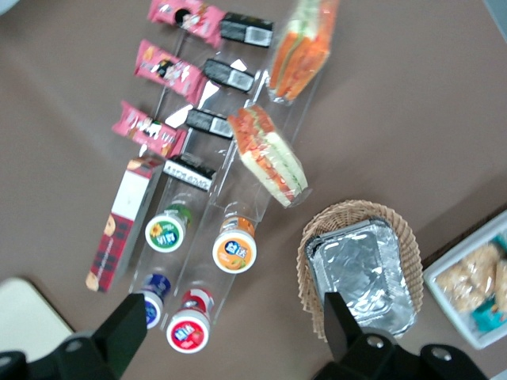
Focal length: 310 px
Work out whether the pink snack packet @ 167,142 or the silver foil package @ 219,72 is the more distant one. the pink snack packet
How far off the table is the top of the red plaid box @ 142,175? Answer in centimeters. about 11.5 centimeters
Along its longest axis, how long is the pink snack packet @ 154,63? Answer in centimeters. about 11.7 centimeters
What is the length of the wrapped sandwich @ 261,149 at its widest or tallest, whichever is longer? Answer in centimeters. about 15.2 centimeters
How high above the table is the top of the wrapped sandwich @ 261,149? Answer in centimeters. about 25.5 centimeters
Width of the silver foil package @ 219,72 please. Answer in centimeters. about 2.7 centimeters
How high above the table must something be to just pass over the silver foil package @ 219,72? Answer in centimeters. about 14.6 centimeters
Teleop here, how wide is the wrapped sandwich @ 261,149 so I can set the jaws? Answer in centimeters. about 5.1 centimeters
